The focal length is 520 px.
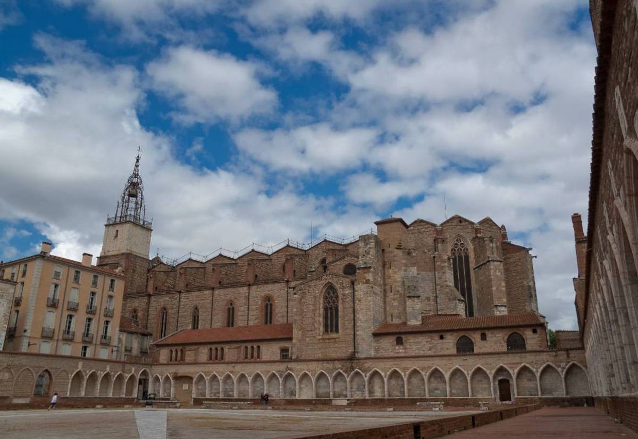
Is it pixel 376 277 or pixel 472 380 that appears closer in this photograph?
pixel 472 380

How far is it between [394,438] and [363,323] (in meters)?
31.3

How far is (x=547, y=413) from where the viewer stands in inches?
880

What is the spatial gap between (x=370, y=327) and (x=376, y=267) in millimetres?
5160

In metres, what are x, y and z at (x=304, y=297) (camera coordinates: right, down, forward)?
(-1.17, 6.49, 43.03)

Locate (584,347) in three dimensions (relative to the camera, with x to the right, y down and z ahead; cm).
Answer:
(1722, 834, 3353)

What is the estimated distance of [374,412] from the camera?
25875 mm

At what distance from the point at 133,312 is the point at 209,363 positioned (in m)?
16.6

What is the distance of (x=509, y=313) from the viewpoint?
4203cm

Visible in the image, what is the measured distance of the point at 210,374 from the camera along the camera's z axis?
44438 mm

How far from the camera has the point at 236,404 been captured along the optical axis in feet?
121

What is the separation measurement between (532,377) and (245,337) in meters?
23.3

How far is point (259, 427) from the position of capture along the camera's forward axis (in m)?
13.8

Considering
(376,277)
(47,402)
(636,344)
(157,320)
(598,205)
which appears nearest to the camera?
(636,344)

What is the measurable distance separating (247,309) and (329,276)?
12.5m

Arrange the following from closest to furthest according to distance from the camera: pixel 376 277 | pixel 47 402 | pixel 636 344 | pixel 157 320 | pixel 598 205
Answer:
pixel 636 344, pixel 598 205, pixel 47 402, pixel 376 277, pixel 157 320

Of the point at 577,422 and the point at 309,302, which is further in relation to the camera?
the point at 309,302

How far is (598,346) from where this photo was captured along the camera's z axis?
21.1m

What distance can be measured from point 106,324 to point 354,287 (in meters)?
23.1

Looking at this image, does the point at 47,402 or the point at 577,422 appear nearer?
the point at 577,422

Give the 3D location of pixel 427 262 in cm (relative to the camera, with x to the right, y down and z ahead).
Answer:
(948, 373, 4503)

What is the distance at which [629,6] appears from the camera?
251 inches

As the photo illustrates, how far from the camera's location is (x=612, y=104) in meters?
8.36
